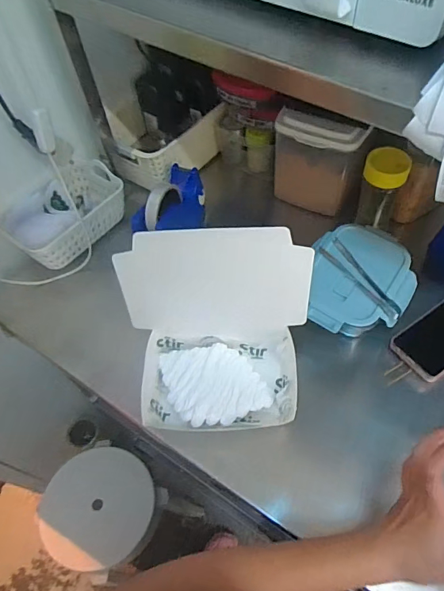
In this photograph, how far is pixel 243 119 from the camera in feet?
2.425

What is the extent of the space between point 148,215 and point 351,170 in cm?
32.2

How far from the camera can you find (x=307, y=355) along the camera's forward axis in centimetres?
59.6

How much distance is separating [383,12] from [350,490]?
54.9cm

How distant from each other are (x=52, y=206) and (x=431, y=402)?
2.209 ft

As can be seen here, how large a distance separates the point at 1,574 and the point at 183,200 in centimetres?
112.3

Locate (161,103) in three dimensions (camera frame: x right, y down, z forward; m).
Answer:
(-0.112, -0.361, 0.804)

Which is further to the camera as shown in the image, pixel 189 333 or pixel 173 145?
pixel 173 145

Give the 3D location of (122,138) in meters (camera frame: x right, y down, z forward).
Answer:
(-0.188, -0.300, 0.819)

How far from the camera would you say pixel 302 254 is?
18.48 inches

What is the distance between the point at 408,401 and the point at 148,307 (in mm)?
384

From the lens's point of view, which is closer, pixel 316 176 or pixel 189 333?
pixel 189 333

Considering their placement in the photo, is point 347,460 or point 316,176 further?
point 316,176

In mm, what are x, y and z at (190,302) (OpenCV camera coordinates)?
(-42, 11, 545)

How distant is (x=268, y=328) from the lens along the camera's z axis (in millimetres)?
559

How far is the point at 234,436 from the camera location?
21.40 inches

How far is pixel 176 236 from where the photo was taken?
1.508 feet

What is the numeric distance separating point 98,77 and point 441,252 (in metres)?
0.654

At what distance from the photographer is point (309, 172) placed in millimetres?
689

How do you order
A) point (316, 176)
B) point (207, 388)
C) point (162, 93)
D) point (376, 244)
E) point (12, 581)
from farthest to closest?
point (12, 581)
point (162, 93)
point (316, 176)
point (376, 244)
point (207, 388)

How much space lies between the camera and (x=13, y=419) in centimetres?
94.3

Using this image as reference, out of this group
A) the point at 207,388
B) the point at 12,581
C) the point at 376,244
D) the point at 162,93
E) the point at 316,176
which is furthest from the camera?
the point at 12,581

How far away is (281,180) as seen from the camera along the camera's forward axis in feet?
2.381
